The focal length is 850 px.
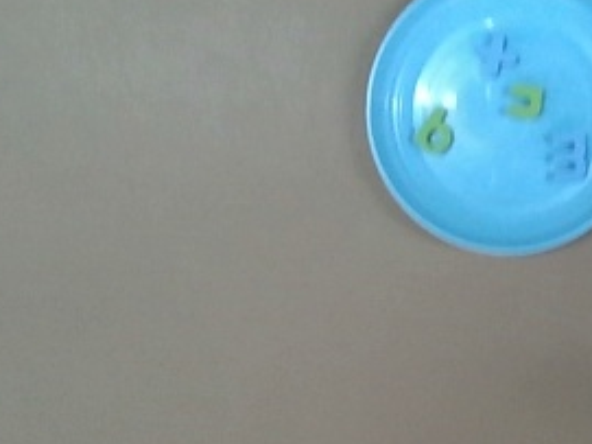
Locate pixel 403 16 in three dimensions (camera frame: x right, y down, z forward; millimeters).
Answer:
(76, -143, 593)

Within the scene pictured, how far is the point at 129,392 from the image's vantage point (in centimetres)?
68.2

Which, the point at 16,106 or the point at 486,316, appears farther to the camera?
the point at 16,106

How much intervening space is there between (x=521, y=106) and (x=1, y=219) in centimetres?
40.4

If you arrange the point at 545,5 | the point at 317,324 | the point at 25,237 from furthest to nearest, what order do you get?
1. the point at 25,237
2. the point at 317,324
3. the point at 545,5

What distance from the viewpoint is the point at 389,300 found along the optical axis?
0.63 meters

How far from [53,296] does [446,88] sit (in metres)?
0.34

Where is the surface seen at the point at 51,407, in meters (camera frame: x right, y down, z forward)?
(-0.190, 0.147, 0.697)

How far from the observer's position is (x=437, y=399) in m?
0.63

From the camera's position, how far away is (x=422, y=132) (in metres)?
0.61

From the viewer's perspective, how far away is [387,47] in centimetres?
59.8

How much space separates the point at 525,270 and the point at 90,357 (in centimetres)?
34.3

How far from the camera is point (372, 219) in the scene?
2.068 ft

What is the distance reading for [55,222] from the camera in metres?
0.68

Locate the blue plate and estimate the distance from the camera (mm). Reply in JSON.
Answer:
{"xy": [477, 182], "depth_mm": 607}

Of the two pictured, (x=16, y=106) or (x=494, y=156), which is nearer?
(x=494, y=156)

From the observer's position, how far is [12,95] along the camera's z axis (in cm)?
68.1

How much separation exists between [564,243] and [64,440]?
420mm
